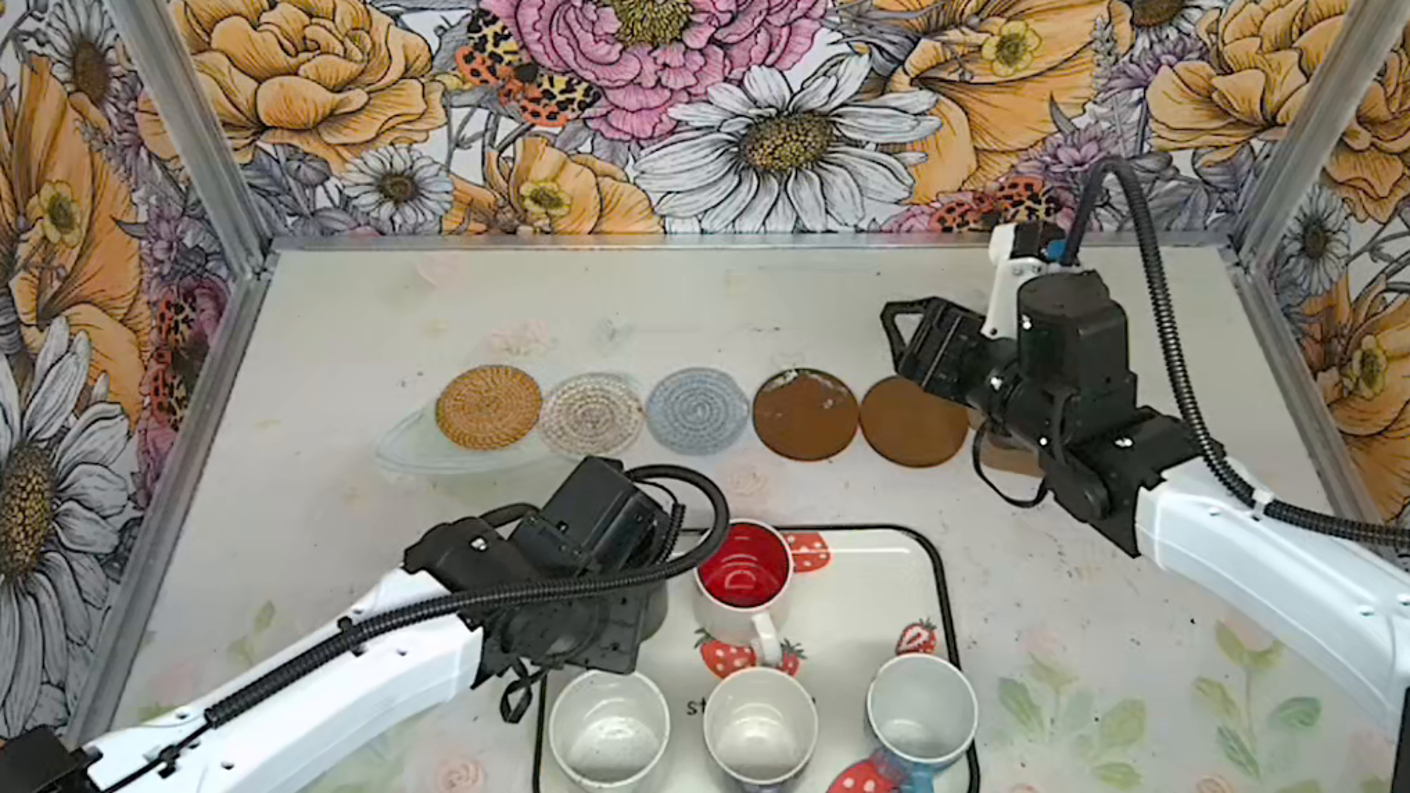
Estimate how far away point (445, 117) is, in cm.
116.0
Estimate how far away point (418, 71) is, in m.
1.11
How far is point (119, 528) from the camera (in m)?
1.01
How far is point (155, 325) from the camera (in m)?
1.08
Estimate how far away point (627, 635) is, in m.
0.74
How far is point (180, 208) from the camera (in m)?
1.14
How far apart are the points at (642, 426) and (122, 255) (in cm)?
53.7
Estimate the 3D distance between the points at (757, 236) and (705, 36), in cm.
29.1
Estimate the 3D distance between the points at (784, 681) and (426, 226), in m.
0.74
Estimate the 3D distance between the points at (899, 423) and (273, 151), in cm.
75.8
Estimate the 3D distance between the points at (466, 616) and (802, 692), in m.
0.35
